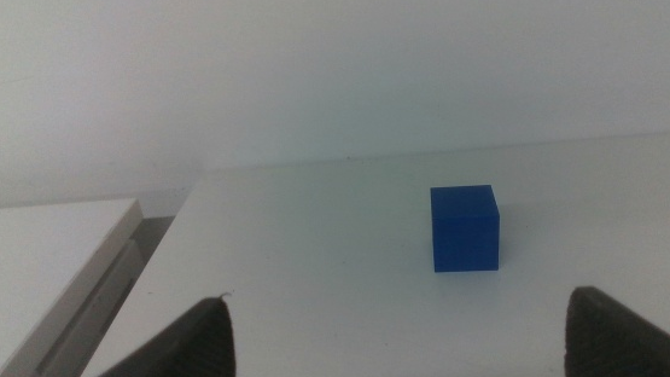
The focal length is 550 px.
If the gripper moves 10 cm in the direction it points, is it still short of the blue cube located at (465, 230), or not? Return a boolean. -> True
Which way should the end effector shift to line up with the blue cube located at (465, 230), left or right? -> Right
